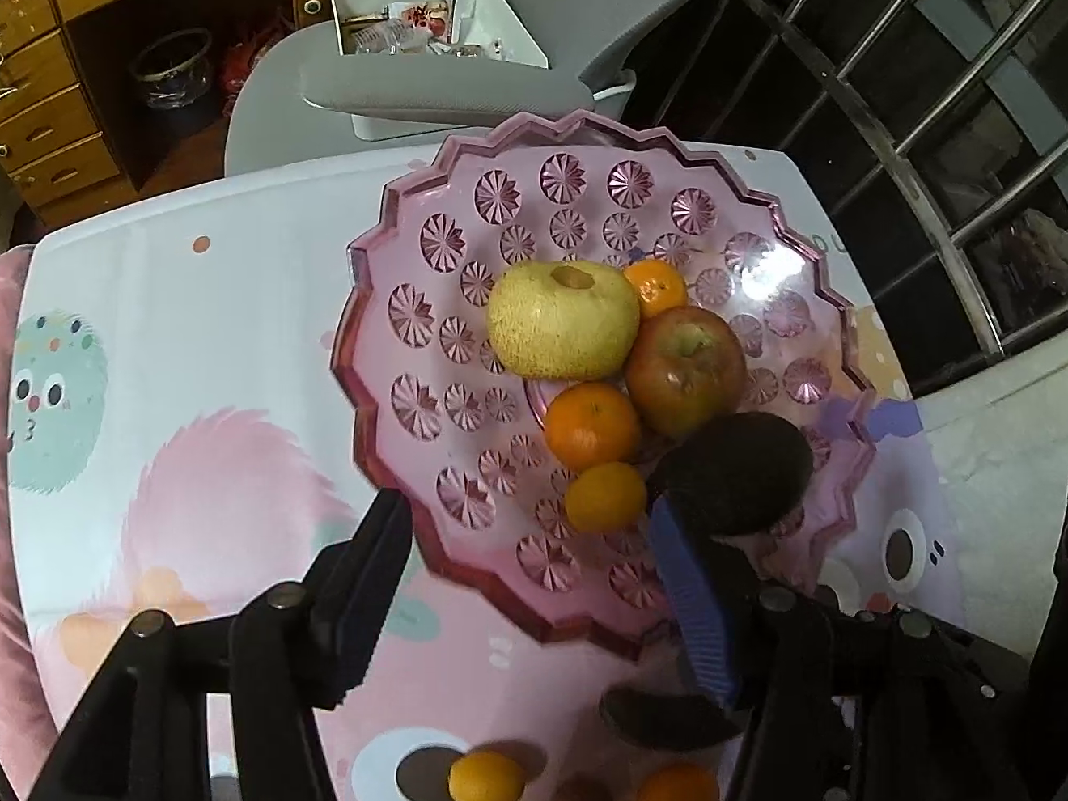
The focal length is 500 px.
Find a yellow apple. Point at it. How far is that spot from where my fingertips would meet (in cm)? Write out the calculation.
Where the fingertips would meet: pixel (524, 504), depth ≈ 13.1 cm
Yellow apple: pixel (566, 320), depth ≈ 21.0 cm
Forward = object depth - fingertip depth = 21.0 - 13.1 = 7.9 cm
Right of the fingertips ≈ 1.8 cm
Down from the fingertips ≈ -5.8 cm
Straight-line distance = √(forward² + right² + down²) = √(7.9² + 1.8² + (-5.8)²) = 10.0 cm
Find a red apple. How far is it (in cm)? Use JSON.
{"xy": [683, 371], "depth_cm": 22.4}
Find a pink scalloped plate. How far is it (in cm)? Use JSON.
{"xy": [449, 430], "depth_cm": 21.4}
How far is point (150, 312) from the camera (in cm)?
23.0
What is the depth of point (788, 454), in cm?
19.4
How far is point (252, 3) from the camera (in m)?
0.876
